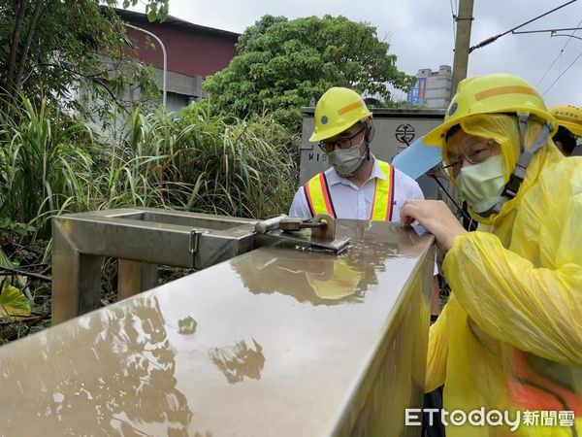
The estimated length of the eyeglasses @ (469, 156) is 0.14 m.
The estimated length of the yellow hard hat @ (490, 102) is 0.28 m.
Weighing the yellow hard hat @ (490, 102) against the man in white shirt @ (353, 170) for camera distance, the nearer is the yellow hard hat.
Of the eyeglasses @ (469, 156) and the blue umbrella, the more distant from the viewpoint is the blue umbrella.
